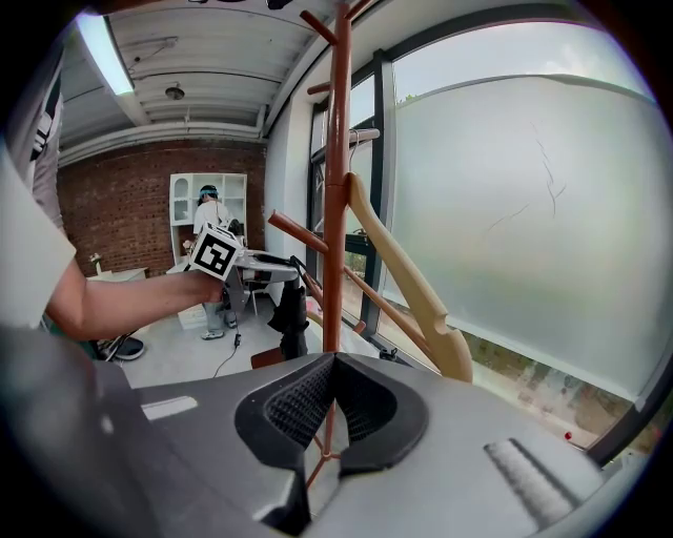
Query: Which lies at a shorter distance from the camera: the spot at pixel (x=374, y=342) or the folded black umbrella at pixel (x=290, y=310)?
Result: folded black umbrella at pixel (x=290, y=310)
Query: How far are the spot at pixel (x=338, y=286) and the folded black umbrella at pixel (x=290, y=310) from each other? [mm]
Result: 163
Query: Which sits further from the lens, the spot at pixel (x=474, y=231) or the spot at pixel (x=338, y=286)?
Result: spot at pixel (x=474, y=231)
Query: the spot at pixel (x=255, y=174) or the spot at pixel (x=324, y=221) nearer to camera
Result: spot at pixel (x=324, y=221)
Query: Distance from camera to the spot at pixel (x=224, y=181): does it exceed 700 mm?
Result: yep
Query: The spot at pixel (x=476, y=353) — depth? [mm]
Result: 601
